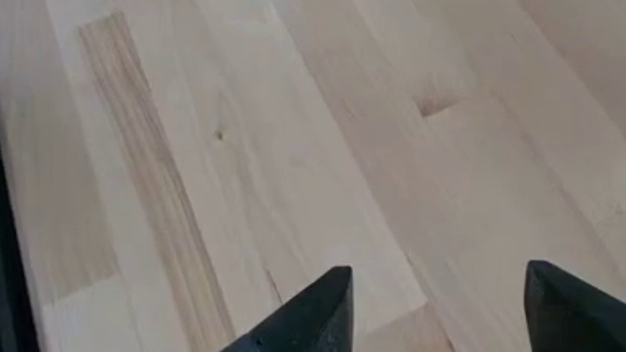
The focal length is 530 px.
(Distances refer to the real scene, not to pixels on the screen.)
Please compute the straight-line distance between point 351,181 and point 238,115. Round it. Tell me briefly. Just about 8cm.
Range to point 309,104? Round it. Tell me briefly. About 32cm from the camera.
What distance separates point 238,115 from the camera? Round it. Tell me briefly. Around 33cm.
What's the range from the camera to point 410,21? Round it. Tell me briefly. 33cm from the camera.
From the camera, how far is point 374,33? Round it. Answer in a sentence. Its depth is about 33cm.
What's the distance to point 351,181 from the camera position? Round it. Tell me briefly. About 29cm from the camera.
